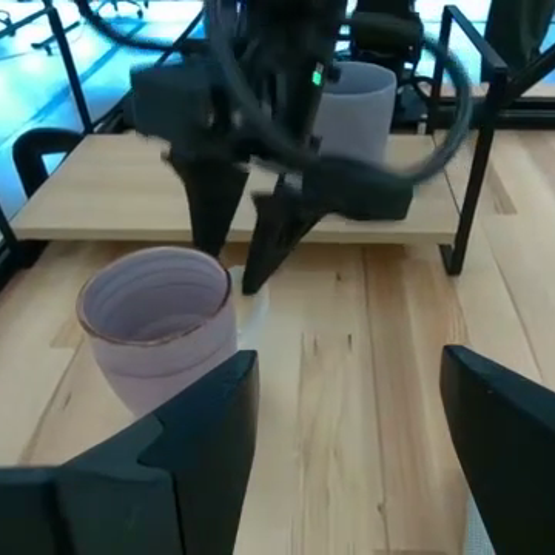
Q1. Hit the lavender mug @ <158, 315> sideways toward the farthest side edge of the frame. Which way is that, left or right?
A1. right

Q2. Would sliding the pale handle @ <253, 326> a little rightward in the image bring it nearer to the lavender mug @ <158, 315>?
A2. no

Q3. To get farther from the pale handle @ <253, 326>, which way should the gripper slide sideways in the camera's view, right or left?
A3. right

